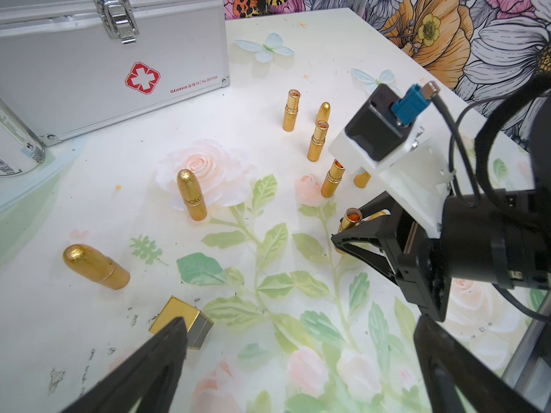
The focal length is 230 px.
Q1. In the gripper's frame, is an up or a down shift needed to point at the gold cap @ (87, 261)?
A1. It's down in the gripper's frame.

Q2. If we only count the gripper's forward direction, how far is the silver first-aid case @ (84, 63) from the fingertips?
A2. Close to 22.4 centimeters.

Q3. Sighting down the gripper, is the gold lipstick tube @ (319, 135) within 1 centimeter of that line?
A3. No

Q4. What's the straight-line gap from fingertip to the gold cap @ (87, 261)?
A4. 18.0 centimeters from the fingertips.

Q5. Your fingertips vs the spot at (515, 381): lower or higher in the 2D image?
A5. In the 2D image, the fingertips appear higher than the spot at (515, 381).

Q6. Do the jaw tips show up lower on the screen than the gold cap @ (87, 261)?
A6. Yes.

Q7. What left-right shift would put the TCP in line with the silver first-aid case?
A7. That's 23.8 centimeters left.

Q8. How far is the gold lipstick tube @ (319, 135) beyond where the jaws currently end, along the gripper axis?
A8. Still 25.4 centimeters.

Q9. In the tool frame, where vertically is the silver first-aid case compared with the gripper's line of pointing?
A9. 9.8 centimeters up in the tool frame.

